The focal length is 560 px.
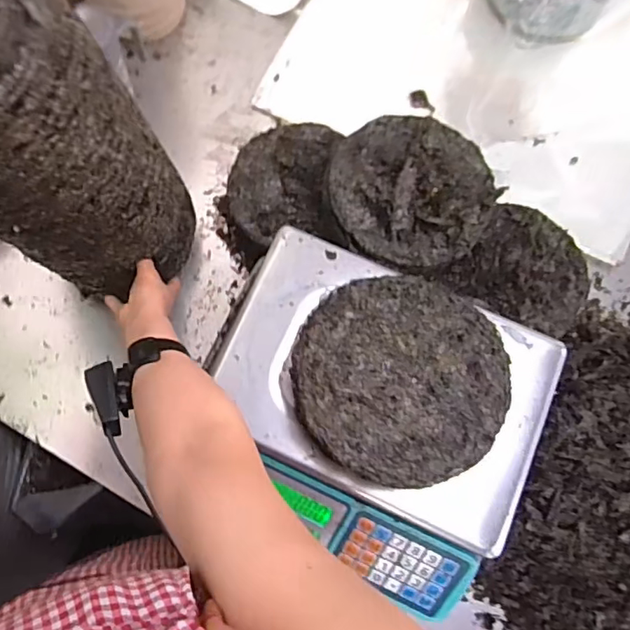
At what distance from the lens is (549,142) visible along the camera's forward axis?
34.71 inches

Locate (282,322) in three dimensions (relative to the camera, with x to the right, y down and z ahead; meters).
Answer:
(-0.039, 0.008, 0.580)

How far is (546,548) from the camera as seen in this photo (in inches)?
25.64

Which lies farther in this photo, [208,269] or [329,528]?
[208,269]

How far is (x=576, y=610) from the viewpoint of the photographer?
64.8 centimetres

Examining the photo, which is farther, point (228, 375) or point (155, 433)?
point (228, 375)

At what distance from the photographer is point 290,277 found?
59.4 cm

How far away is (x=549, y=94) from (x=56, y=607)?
0.998m

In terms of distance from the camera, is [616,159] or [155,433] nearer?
[155,433]

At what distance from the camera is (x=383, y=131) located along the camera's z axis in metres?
0.716

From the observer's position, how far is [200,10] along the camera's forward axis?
34.16 inches

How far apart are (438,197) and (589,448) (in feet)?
1.075

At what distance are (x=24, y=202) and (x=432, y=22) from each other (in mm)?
791

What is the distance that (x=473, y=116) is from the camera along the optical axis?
0.969 metres

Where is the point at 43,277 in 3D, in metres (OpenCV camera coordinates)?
(-0.376, -0.051, 0.720)

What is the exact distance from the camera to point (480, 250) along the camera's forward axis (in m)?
0.746

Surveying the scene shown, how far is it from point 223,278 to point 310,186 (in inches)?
6.66

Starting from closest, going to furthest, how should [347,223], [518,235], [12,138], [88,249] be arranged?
[12,138] → [88,249] → [347,223] → [518,235]

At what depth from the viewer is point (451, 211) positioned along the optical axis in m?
0.684

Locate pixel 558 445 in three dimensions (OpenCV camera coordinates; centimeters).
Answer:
(26.5, 14.7, 66.4)

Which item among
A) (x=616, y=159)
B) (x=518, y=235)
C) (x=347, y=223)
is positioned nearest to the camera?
(x=347, y=223)

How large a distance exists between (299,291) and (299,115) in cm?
35.5

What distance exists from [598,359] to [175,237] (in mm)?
545
